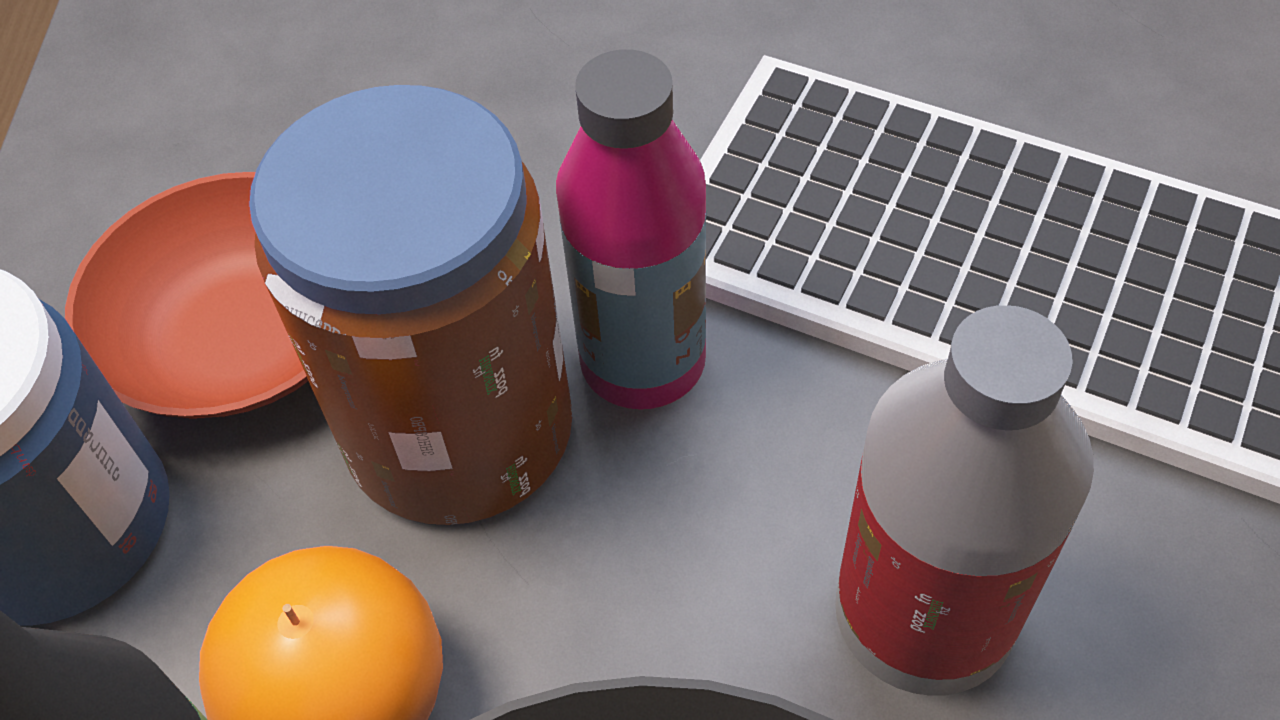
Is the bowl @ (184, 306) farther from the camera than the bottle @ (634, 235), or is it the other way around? bowl
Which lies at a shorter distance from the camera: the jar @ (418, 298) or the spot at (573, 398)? jar @ (418, 298)
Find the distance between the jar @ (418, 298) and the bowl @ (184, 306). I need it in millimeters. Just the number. 210
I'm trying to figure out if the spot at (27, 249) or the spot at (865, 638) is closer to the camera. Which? spot at (865, 638)
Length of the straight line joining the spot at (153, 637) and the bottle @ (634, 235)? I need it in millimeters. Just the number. 225
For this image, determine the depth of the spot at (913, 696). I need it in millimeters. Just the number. 452
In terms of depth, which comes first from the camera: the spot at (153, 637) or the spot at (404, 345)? spot at (404, 345)
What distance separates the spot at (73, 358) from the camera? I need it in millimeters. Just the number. 430
